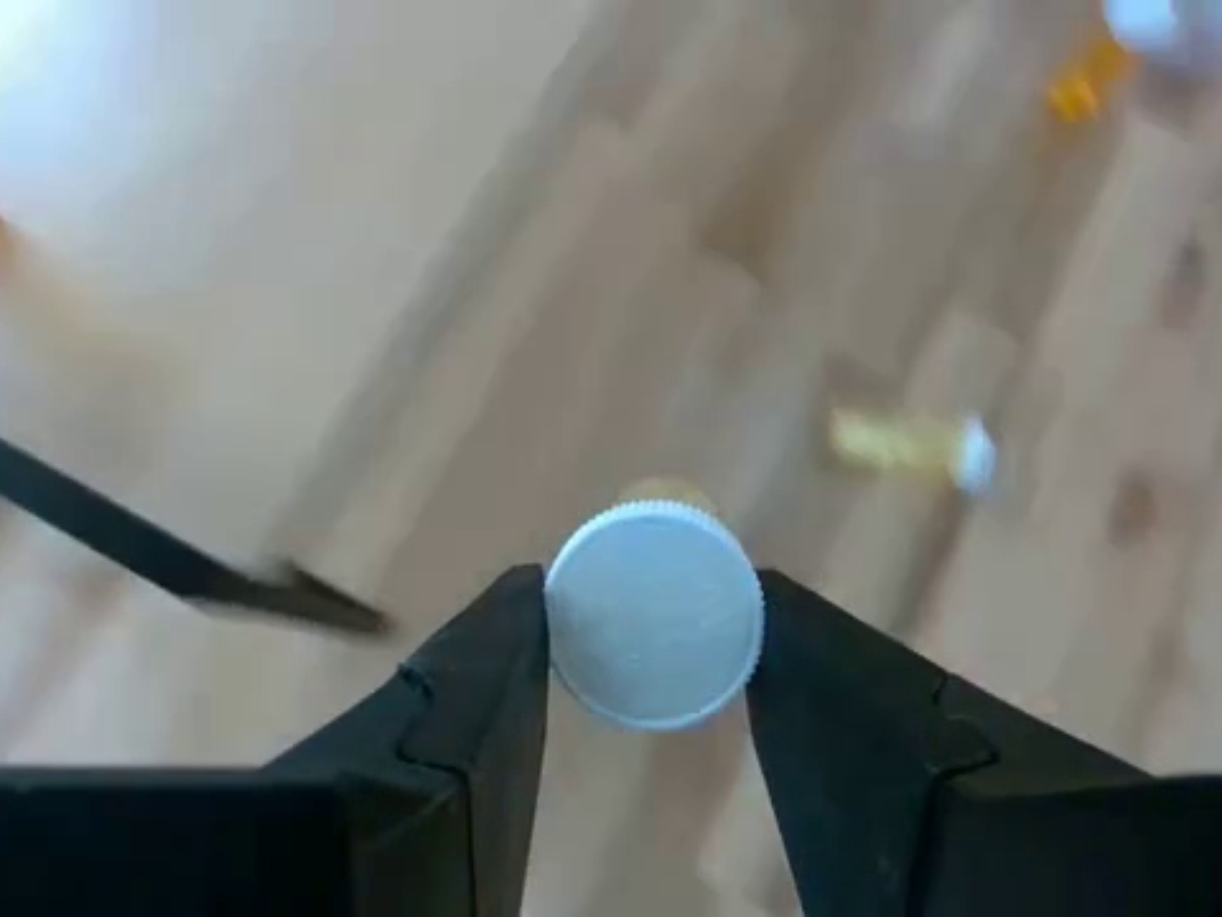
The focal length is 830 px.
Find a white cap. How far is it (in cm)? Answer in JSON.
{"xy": [653, 615], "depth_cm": 9.6}
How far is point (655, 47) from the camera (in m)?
0.434
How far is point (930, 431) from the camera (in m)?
0.376
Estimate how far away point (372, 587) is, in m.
0.361
